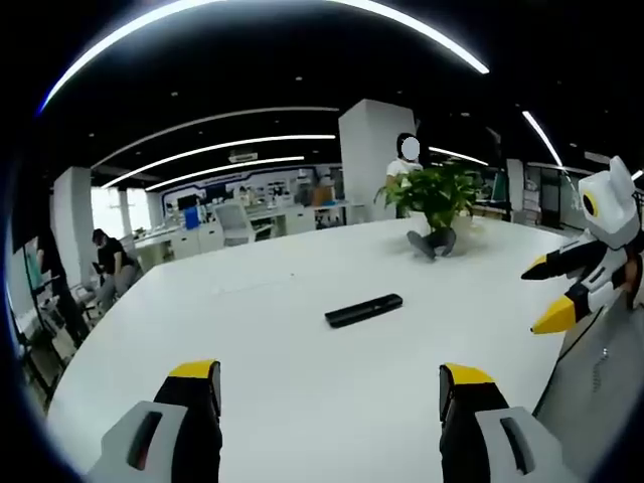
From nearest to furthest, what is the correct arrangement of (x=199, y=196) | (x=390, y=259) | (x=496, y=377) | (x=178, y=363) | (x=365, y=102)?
1. (x=496, y=377)
2. (x=178, y=363)
3. (x=390, y=259)
4. (x=365, y=102)
5. (x=199, y=196)

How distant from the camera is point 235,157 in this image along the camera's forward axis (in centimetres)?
456.0

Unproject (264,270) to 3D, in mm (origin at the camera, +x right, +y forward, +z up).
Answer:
(-220, 655, -37)

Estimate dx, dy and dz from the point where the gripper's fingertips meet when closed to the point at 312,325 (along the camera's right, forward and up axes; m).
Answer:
(-0.034, 0.241, -0.069)

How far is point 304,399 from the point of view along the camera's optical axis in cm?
21.4

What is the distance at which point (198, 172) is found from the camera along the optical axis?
173.85 inches

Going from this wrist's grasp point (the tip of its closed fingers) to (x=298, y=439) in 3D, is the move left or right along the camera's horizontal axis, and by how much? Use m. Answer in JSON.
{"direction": "left", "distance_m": 0.033}

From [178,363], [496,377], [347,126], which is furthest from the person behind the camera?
[347,126]

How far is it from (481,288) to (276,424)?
480 mm

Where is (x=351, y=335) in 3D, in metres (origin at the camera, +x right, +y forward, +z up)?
(0.030, 0.328, -0.124)

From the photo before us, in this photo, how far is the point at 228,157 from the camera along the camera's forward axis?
4.574m

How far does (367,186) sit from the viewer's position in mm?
3089

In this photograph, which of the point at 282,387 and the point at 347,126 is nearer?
the point at 282,387

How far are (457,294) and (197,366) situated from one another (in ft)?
1.526

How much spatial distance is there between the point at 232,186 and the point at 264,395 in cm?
547.5

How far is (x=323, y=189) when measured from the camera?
3.189 metres

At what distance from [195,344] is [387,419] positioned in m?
0.340

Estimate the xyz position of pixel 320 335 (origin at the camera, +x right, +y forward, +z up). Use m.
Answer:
(-0.021, 0.337, -0.128)

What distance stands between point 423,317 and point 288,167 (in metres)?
5.402

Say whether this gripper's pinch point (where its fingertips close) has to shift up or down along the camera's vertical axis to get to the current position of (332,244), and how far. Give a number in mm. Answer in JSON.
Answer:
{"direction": "up", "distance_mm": 112}

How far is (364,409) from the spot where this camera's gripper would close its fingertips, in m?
0.144

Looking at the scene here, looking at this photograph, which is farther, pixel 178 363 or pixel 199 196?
pixel 199 196

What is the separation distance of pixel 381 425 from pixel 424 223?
2.237ft

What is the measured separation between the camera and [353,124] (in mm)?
2991

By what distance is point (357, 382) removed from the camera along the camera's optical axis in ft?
0.771

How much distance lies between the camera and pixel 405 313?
0.369 metres

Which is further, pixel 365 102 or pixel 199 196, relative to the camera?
pixel 199 196
